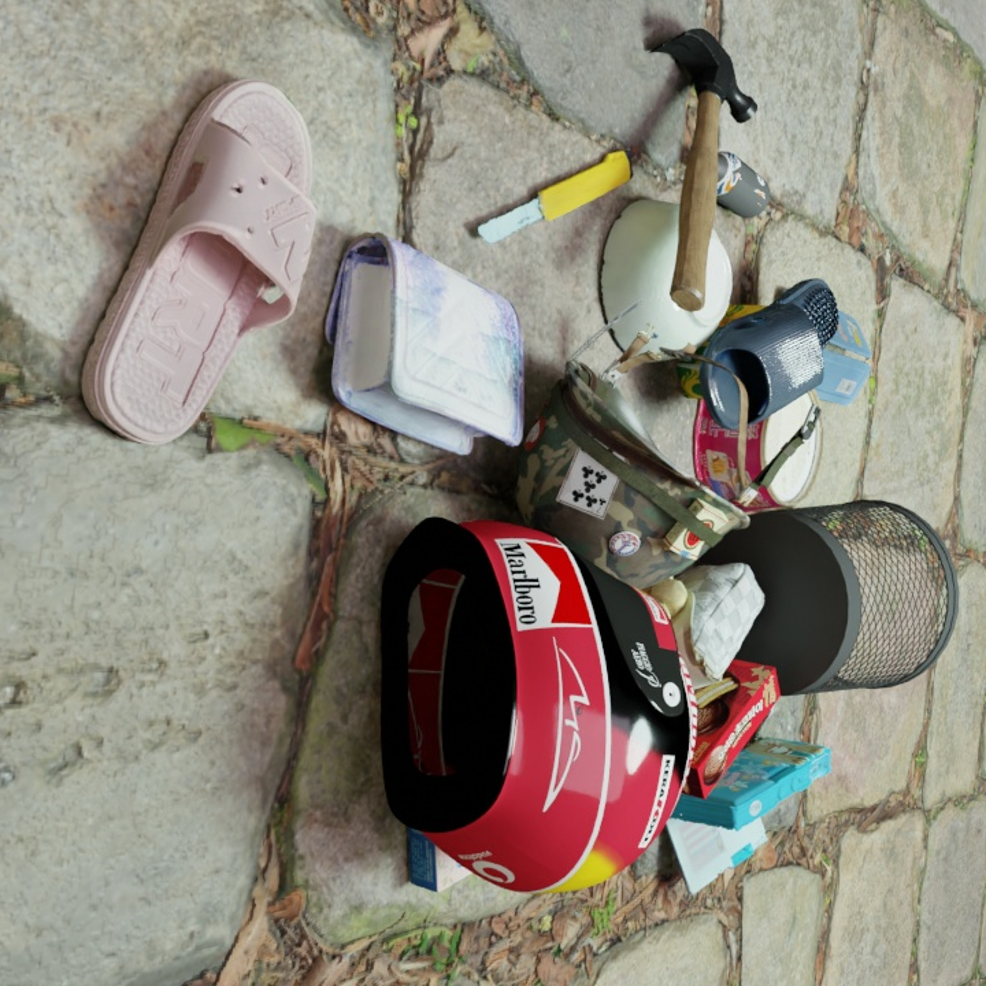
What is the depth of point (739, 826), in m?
1.341
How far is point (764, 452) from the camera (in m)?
1.311
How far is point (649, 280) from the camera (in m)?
1.141
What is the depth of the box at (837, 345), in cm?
148.9
